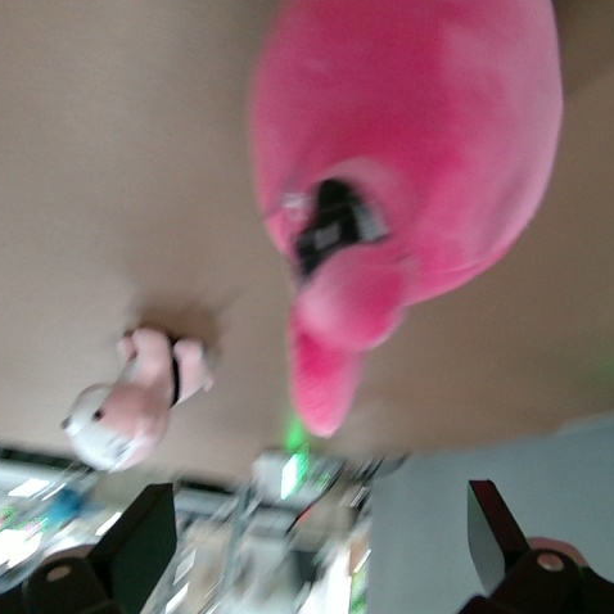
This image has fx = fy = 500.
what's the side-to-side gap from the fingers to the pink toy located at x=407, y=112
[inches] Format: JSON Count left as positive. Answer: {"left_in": -1.1}
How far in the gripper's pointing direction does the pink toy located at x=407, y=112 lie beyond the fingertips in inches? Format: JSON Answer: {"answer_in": 0.6}
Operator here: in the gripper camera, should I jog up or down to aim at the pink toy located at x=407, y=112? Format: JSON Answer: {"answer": "up"}
